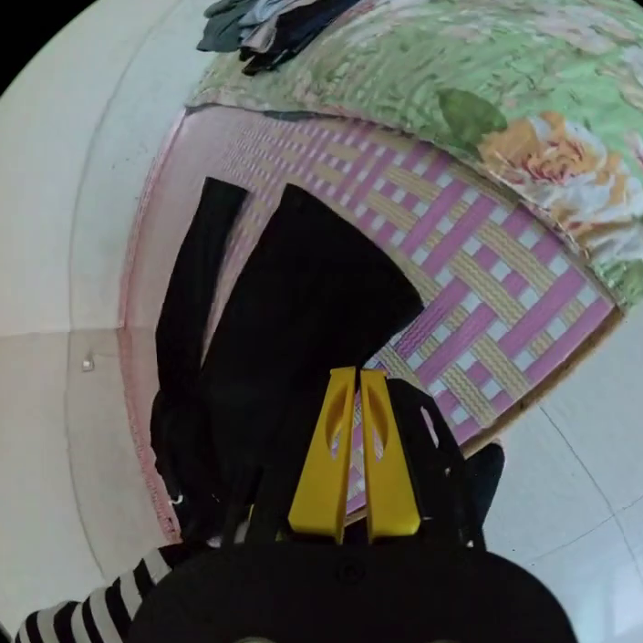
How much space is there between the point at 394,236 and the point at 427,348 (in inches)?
3.31

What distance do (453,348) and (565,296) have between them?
75 mm

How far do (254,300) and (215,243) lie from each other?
0.169 metres

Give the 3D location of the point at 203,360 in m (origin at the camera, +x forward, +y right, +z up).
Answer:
(0.409, -0.199, -0.059)

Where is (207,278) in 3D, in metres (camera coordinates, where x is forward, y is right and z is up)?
(0.393, -0.181, 0.072)

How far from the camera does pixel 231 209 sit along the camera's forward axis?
0.371 m

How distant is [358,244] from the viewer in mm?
199

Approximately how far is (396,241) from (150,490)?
1.576m

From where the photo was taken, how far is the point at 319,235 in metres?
0.230

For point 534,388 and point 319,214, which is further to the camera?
point 319,214

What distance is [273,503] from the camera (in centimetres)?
5.6

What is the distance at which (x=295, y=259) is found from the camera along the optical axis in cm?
24.8

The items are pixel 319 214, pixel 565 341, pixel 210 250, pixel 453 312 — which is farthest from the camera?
pixel 210 250

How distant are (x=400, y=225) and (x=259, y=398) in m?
0.220

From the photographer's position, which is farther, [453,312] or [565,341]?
[453,312]

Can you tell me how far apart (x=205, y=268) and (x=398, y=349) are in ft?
1.124

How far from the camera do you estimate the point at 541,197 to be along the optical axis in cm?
9.7

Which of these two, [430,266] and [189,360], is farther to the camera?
[189,360]

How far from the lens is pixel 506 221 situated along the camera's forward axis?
0.124 metres

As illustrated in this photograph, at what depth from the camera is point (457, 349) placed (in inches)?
5.59

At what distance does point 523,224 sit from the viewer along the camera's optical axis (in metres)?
0.117

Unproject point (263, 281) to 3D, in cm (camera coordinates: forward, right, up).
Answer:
(27.9, -6.4, 4.4)

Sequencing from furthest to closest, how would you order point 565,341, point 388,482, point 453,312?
point 453,312 → point 565,341 → point 388,482
